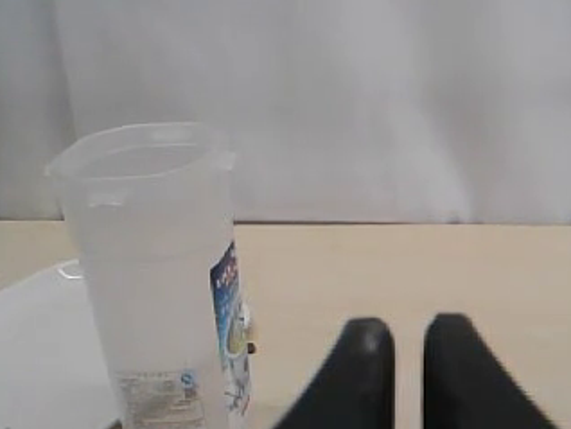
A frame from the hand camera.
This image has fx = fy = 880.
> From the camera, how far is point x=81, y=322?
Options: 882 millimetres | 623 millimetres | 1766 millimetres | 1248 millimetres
623 millimetres
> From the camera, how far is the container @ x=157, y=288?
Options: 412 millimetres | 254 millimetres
412 millimetres
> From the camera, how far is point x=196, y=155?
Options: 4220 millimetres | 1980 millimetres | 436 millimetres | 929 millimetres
436 millimetres
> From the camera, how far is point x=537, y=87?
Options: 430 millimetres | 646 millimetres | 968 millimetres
646 millimetres
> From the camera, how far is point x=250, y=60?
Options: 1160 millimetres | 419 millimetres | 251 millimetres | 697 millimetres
697 millimetres
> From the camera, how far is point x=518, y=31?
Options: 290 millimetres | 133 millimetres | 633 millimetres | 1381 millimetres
633 millimetres
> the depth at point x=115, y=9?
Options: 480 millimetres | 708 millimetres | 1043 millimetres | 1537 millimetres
708 millimetres
